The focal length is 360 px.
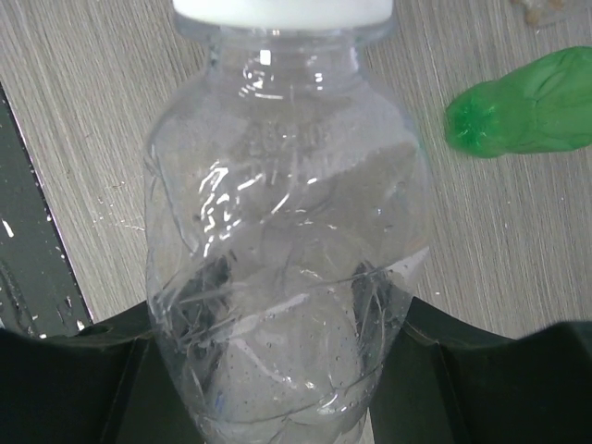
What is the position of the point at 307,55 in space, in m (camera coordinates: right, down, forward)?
(0.009, -0.142, 0.309)

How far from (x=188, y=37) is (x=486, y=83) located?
0.758ft

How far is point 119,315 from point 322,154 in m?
0.254

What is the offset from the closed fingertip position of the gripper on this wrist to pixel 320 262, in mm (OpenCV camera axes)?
(23, 17, 161)

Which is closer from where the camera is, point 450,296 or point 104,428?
point 104,428

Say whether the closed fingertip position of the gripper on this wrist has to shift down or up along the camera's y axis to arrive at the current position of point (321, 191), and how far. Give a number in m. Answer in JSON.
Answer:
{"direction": "up", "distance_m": 0.044}

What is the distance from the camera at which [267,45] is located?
303 mm

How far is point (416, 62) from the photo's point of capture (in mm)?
306

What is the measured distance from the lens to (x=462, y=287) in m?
0.338

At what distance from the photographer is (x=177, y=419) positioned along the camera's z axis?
86mm

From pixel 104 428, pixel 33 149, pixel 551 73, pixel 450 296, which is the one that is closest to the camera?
pixel 104 428

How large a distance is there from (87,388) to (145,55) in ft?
0.912

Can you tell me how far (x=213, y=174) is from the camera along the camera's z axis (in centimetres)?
30.1

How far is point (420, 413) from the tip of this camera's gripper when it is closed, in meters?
0.087

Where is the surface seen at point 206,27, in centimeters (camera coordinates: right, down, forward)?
(-7.2, -15.3, 28.3)

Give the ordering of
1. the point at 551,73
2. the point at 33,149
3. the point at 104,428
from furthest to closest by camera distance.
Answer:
the point at 33,149
the point at 551,73
the point at 104,428

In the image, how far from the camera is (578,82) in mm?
196

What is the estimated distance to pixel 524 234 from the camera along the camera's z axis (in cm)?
34.2

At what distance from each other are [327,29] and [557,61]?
16.9 cm

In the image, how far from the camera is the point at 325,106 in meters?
0.318

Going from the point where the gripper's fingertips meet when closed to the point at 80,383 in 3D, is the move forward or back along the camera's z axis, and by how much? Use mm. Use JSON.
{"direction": "back", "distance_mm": 97}

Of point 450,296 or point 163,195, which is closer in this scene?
point 163,195

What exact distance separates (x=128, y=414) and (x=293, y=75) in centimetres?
29.9

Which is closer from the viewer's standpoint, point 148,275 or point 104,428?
point 104,428

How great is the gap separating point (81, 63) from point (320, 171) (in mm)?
201

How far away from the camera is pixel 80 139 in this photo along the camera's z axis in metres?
0.272

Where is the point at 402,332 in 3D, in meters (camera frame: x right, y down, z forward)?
(0.022, 0.023, 0.076)
